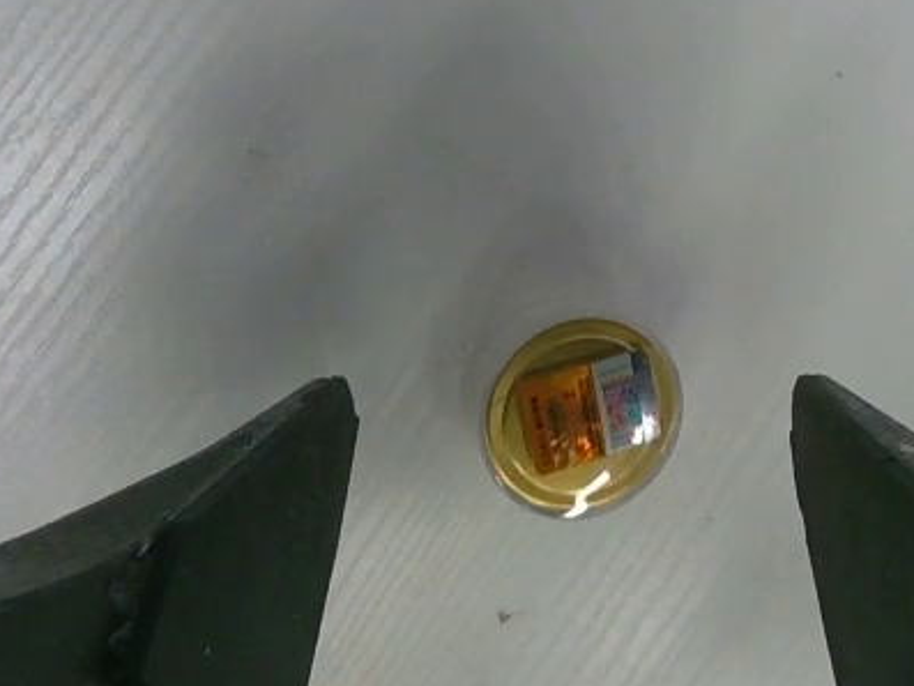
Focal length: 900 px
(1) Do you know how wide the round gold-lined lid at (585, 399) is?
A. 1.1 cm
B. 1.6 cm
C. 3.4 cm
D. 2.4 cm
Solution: C.
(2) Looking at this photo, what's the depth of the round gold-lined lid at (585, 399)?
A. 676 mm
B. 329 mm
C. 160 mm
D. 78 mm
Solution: C.
